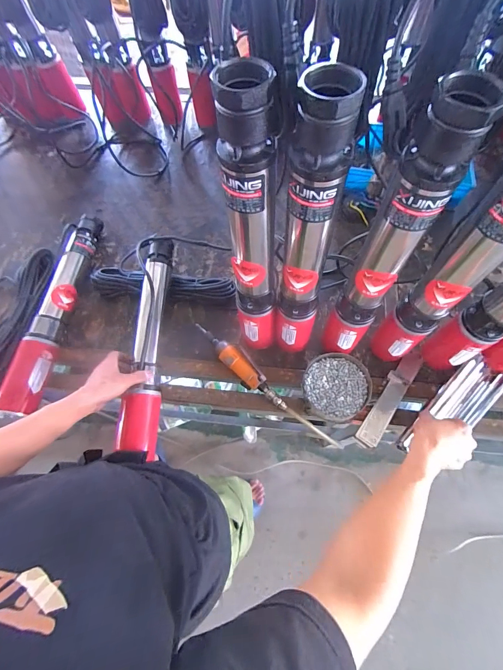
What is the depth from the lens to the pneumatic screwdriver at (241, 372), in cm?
70.1
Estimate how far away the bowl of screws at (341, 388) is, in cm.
67.7
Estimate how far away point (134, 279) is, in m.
0.76
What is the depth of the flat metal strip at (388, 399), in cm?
66.9
